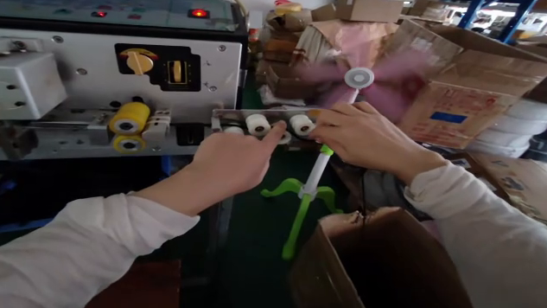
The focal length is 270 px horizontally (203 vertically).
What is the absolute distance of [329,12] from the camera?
246.9 centimetres

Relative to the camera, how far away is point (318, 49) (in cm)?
196.3

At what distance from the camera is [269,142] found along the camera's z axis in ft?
1.11

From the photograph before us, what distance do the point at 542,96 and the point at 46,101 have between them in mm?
1519

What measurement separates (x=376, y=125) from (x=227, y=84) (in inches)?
8.05

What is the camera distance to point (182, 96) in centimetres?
36.3

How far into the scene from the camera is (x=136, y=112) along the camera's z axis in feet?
1.05

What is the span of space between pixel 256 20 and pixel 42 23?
10.182ft

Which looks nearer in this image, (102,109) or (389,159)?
(389,159)

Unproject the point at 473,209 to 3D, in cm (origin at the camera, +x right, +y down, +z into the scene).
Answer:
(18.3, 6.4, 27.8)

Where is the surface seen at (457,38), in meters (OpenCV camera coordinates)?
(0.834, -0.680, 1.122)

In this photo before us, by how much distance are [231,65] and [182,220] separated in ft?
0.79

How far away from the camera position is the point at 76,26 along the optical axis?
27.1cm

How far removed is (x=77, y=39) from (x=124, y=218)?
0.857 feet

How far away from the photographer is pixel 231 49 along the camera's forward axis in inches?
12.45

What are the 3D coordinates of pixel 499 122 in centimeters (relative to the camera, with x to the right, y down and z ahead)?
(93.7, -17.3, 114.1)

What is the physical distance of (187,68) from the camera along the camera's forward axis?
1.070ft

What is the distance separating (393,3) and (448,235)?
2282 millimetres

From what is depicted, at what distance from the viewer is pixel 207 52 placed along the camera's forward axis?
0.31m
